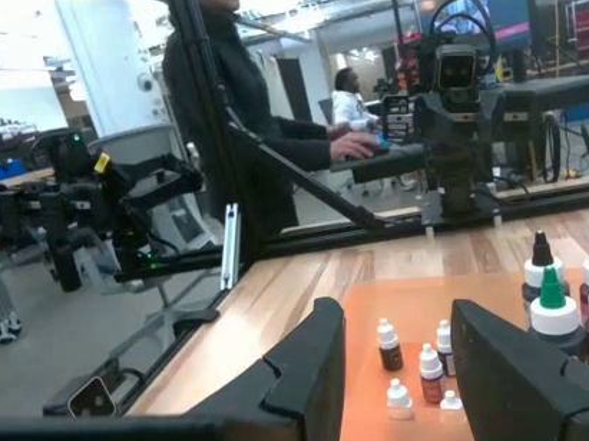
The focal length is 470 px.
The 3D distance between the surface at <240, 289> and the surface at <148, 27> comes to 171.2 inches.
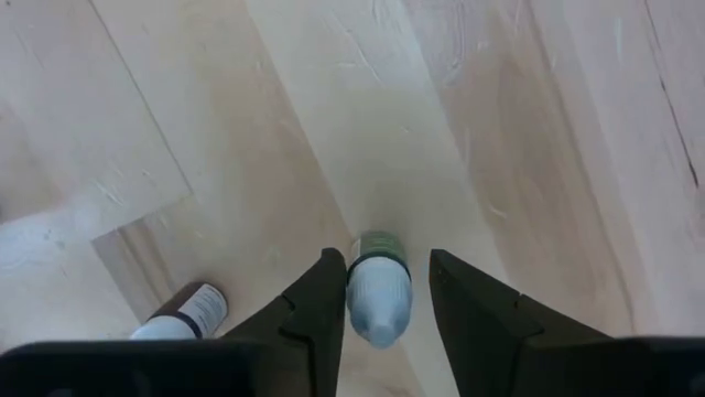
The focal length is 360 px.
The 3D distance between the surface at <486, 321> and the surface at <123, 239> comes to 4.8 inches.
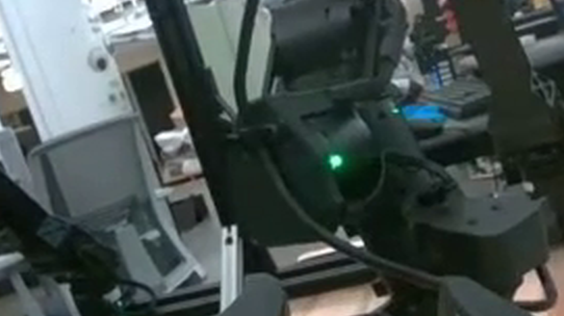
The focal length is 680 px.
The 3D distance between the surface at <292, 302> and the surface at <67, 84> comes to 141.8 inches.
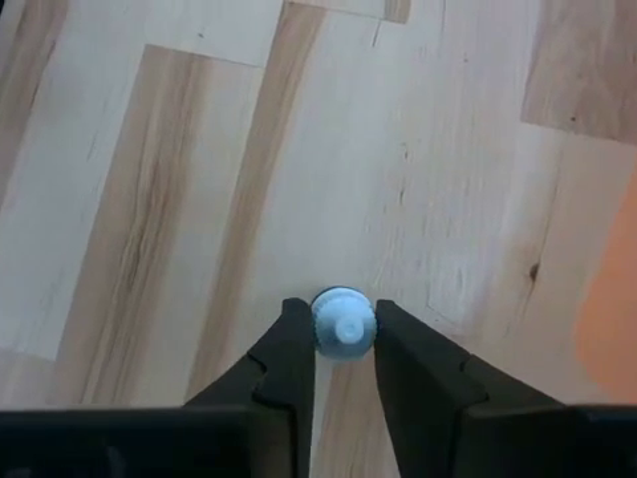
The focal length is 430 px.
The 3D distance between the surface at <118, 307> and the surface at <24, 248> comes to 1.5 inches.
